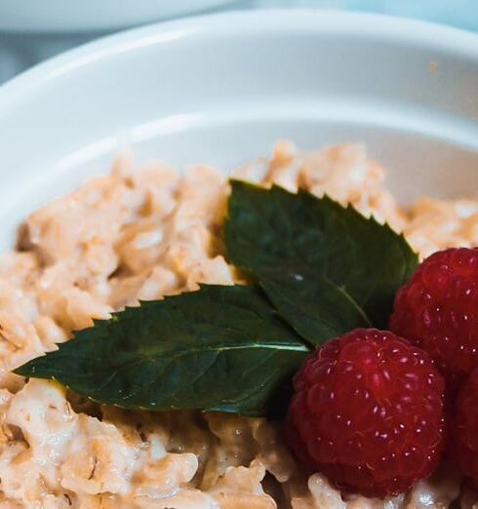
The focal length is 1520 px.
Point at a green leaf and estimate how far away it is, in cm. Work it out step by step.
Pixel: (181, 353)
Edge pixels: (15, 371), (301, 344)
Size in pixels = √((301 − 15)² + (371 − 344)²) = 287 px
True size ≈ 3.7 cm
Distance = focal length × true size / size in pixels = 1520 × 3.7 / 287 = 19.6 cm
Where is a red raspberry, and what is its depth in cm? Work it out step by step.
Pixel: (367, 412)
Edge pixels: (347, 334), (390, 494)
Size in pixels = √((390 − 347)² + (494 − 334)²) = 166 px
True size ≈ 2.0 cm
Distance = focal length × true size / size in pixels = 1520 × 2.0 / 166 = 18.3 cm
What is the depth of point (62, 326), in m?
0.210
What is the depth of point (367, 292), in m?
0.205
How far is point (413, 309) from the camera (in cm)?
19.1
